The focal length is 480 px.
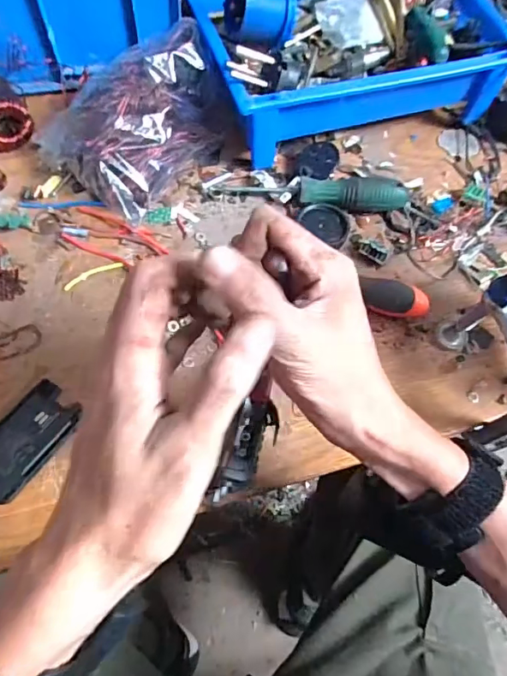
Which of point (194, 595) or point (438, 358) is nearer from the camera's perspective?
point (438, 358)

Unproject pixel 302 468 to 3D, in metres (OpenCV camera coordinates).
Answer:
(0.040, 0.107, 0.396)

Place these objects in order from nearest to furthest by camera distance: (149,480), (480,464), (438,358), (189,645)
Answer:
(149,480) → (480,464) → (438,358) → (189,645)

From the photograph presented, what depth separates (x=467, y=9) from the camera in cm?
53.7

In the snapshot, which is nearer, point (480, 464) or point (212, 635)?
point (480, 464)

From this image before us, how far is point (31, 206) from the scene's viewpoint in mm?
486

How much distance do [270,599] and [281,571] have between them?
0.181ft

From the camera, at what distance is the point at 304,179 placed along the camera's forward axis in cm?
48.8

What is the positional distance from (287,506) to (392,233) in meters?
0.73

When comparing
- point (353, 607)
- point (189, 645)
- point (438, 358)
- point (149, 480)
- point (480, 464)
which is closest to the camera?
point (149, 480)

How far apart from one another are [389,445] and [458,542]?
68 mm

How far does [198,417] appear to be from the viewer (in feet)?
0.60

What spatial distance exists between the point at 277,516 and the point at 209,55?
0.87m

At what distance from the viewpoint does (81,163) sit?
462mm

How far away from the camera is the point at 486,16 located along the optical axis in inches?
20.84

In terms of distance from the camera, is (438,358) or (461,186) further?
(461,186)

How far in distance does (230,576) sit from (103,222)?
2.528ft

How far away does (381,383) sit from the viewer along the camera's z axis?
253mm

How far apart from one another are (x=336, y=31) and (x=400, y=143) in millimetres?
140

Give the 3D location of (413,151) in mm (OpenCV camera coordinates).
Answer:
(185, -216, 558)

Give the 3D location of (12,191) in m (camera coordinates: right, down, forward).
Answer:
(-0.244, -0.149, 0.489)

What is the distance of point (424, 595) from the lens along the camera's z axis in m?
0.48

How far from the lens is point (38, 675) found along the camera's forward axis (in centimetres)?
19.5
